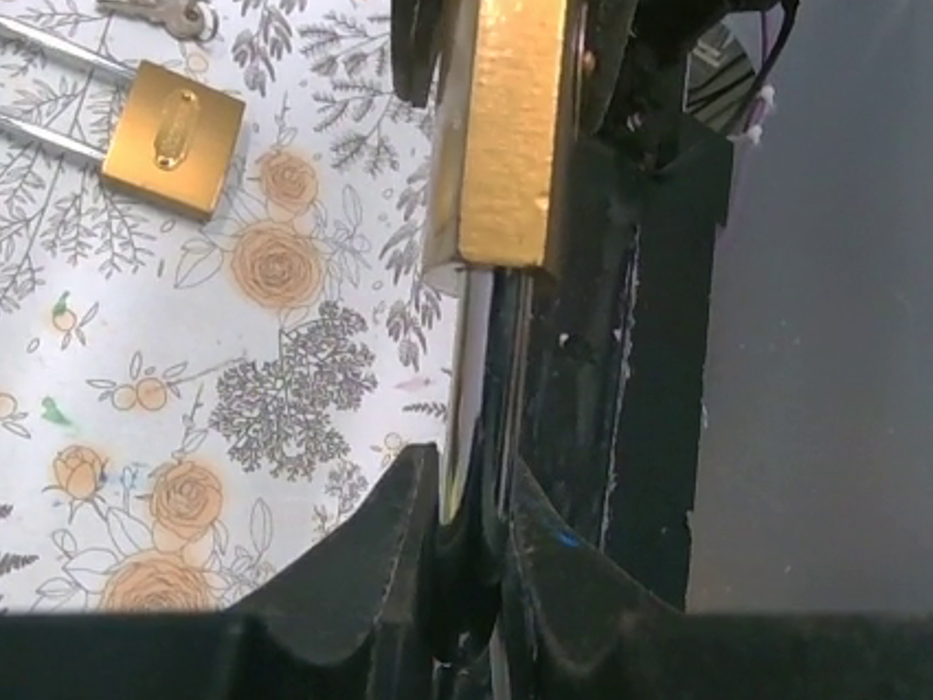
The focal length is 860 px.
> What advance is still needed to bring the fingertips level with the padlock at [172, 145], in centimetres? Roughly is fine. Reply in plain English.
About 21 centimetres, forward only.
> What's the sideways correction so the jaws line up with the padlock at [172, 145], in centimetres? Roughly is fine. Reply in plain English.
I'd say 12 centimetres left.
> Exercise: find the lateral displacement from the fingertips to the thin metal key at [187, 14]. (Unit: centimetres) Roughly is fine. Reply in plain English.
That's 13 centimetres left.
> How far must I push the gripper forward so the fingertips line up with the thin metal key at [187, 14], in centimetres? Roughly is fine. Reply in plain English.
Still 28 centimetres.
